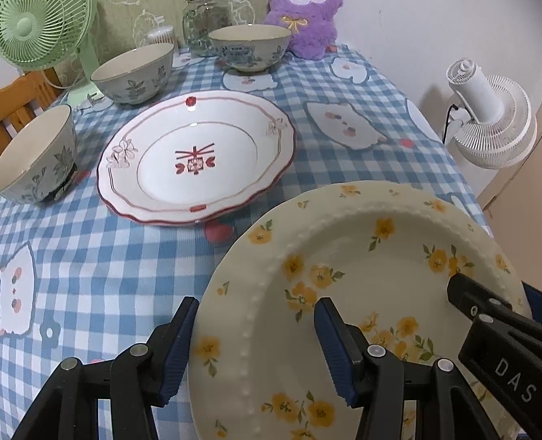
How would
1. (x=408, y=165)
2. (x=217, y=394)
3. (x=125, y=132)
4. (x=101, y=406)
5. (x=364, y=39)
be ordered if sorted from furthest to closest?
(x=364, y=39) > (x=408, y=165) > (x=125, y=132) > (x=101, y=406) > (x=217, y=394)

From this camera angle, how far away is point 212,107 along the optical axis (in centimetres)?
24.4

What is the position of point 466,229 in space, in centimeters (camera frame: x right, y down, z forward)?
(12.9, 0.4, 12.7)

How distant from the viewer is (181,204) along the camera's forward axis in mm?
189

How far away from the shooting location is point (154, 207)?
16.5 cm

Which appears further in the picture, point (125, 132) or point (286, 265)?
point (125, 132)

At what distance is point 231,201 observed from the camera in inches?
6.31

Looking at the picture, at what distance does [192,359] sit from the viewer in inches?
3.43

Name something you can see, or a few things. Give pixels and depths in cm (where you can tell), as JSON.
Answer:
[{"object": "green fan", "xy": [42, 18]}, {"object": "purple plush", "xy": [302, 5]}, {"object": "glass jar", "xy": [205, 22]}, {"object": "blue checked cloth", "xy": [91, 262], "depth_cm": 16.6}]

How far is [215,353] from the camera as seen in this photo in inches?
3.52

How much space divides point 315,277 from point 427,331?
0.276 feet

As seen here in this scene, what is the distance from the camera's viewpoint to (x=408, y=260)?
0.457 feet

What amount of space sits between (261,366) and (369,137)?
0.253 metres

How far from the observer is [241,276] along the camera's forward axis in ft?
0.363

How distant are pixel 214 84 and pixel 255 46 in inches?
3.39

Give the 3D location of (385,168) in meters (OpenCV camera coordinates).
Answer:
(0.115, -0.053, 0.229)

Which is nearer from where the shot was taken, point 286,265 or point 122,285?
point 286,265

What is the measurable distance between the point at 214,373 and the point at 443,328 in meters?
0.136
